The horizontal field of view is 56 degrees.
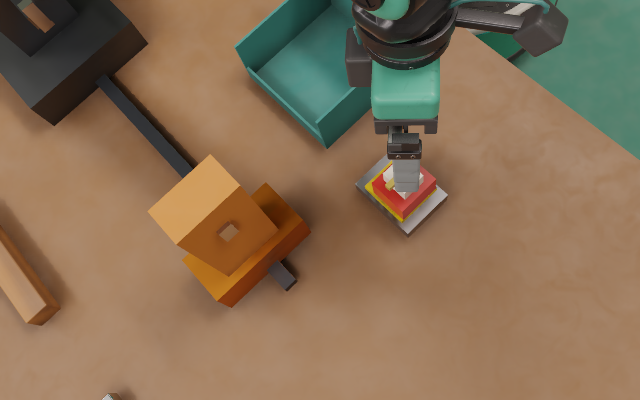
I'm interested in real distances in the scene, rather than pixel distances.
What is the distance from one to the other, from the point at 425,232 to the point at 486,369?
15.1 cm

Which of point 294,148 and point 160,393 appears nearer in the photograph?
point 160,393

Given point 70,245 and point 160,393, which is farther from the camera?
point 70,245

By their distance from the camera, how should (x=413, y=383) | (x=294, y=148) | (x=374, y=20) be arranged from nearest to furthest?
(x=374, y=20), (x=413, y=383), (x=294, y=148)

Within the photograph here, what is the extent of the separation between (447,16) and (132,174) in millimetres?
459

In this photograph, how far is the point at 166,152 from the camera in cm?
71.4

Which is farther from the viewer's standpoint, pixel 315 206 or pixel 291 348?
pixel 315 206

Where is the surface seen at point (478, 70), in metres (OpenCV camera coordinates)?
(0.183, -0.150, 0.694)

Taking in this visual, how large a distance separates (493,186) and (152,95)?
429 millimetres

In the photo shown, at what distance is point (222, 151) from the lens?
0.72 m

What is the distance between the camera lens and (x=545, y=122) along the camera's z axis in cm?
66.2

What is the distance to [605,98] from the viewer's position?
140.6 cm

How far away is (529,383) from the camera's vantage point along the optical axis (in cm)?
58.3

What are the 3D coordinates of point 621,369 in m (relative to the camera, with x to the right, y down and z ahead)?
(0.288, 0.162, 0.574)

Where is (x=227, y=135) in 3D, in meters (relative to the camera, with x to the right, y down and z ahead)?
(-0.111, -0.077, 0.721)

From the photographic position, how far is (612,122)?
1386 millimetres

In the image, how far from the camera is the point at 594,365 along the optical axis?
57.9cm

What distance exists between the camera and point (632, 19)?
145.6 cm

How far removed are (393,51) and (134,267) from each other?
42.9 centimetres

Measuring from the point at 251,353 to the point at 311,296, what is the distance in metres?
0.09

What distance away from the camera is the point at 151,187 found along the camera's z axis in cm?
71.6

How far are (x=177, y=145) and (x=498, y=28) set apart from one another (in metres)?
0.45

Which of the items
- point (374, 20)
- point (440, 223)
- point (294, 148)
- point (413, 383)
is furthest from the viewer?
point (294, 148)
